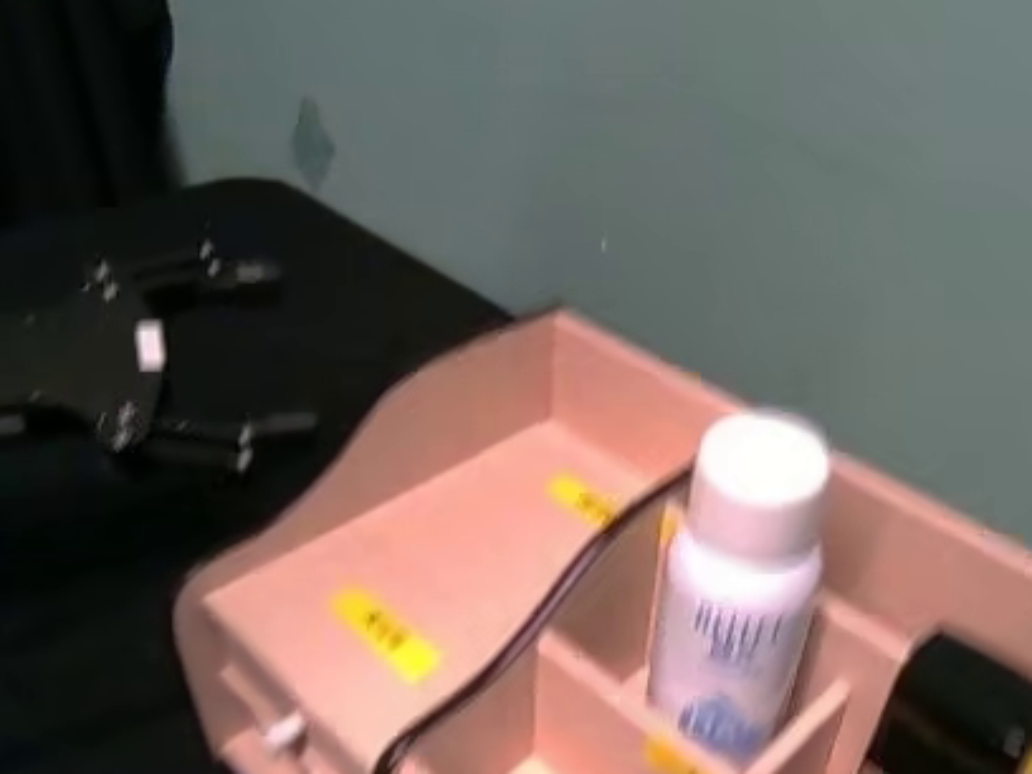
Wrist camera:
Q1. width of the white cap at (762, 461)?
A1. 3.2 centimetres

